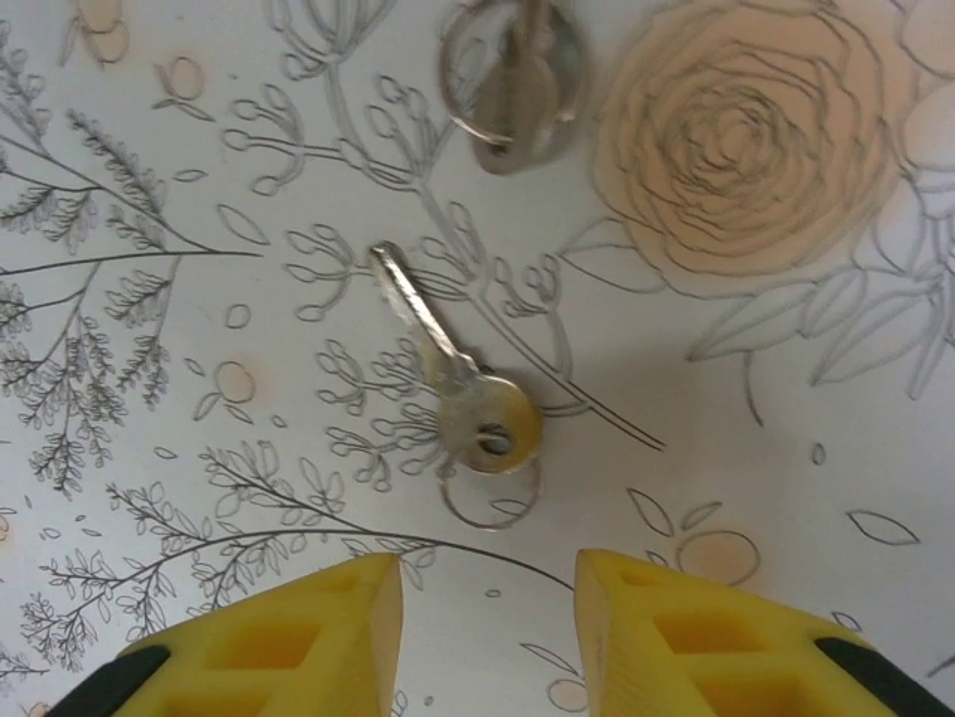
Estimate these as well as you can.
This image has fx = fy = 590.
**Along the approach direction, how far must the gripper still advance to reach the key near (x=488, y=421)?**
0.6 inches

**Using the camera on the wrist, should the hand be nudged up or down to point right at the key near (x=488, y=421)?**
Up

